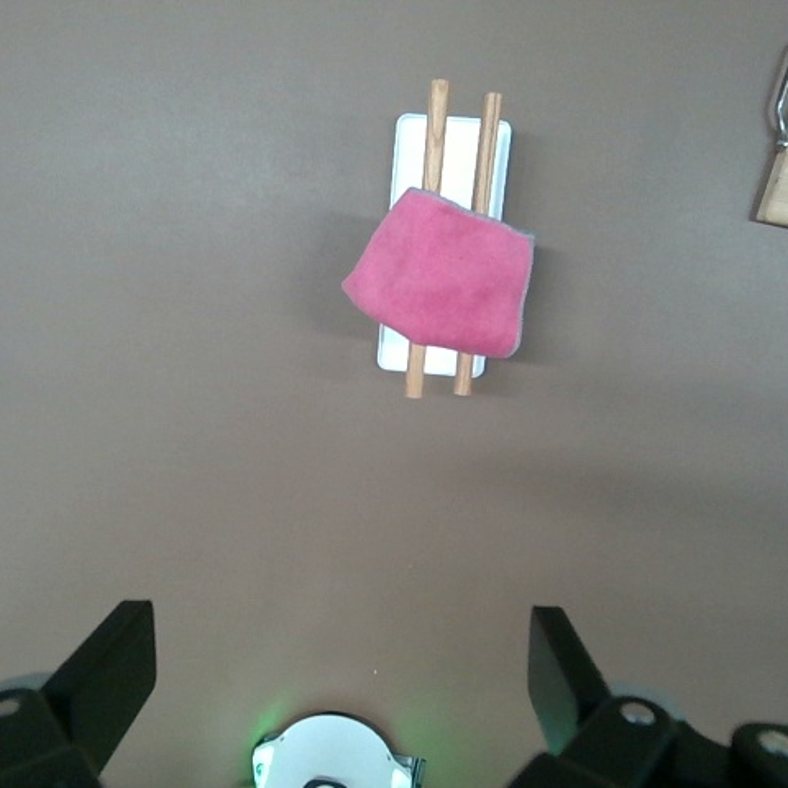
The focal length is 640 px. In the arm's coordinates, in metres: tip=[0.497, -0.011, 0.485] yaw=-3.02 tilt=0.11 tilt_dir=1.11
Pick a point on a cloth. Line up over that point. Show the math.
Cloth: at (442, 271)
Where the gripper would land: (404, 373)
Offset right in the picture ≈ 0.035 m
Offset up in the picture ≈ 0.098 m
Picture right, in the arm's axes = (cos(yaw), sin(yaw)) = (cos(-3.02), sin(-3.02)) = (-0.993, -0.121)
Picture up, in the arm's axes = (-sin(yaw), cos(yaw)) = (0.121, -0.993)
Move = offset right × picture right + offset up × picture up = 0.035 × (-0.993, -0.121) + 0.098 × (0.121, -0.993) = (-0.023, -0.102) m
New position = tip + move = (0.497, -0.011) + (-0.023, -0.102) = (0.474, -0.113) m
Length of the move = √((-0.023)² + (-0.102)²) = 0.105 m
Lined up before moving (within 0.02 m)? 0.105 ≥ 0.02, so no
